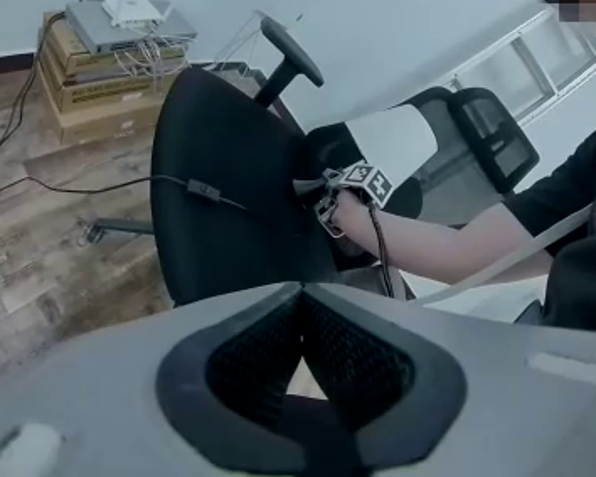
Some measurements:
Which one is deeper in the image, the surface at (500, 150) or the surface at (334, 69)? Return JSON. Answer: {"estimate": "surface at (334, 69)"}
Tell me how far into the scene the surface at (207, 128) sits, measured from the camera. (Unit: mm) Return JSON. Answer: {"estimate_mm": 449}
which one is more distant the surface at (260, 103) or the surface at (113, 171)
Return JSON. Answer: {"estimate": "surface at (113, 171)"}
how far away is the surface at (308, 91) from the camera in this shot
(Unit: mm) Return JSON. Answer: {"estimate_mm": 1380}
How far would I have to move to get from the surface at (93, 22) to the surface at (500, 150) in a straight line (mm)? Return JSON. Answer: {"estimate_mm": 1264}
